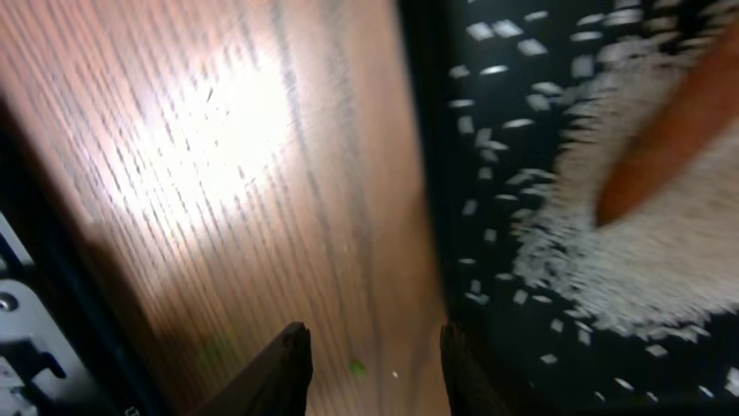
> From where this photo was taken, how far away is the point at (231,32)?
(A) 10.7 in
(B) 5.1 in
(B)
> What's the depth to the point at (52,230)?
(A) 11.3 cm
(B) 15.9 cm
(B)
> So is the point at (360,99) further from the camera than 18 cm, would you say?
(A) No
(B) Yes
(A)
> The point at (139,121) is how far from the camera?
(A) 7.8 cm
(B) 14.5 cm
(B)
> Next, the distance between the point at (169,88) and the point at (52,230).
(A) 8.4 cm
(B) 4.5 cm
(A)
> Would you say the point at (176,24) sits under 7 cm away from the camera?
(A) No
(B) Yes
(A)
